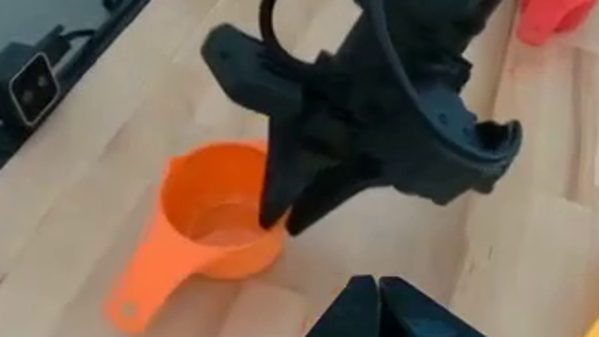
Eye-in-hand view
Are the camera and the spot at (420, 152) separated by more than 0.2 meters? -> yes
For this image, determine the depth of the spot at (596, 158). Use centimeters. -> 49.3 centimeters from the camera.
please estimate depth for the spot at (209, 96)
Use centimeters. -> Approximately 50.4 centimeters.
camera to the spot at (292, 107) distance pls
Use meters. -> That's 0.285 meters.
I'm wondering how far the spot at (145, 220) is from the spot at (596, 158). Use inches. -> Estimated: 14.6 inches.
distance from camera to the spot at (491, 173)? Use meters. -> Somewhere near 0.292 meters.
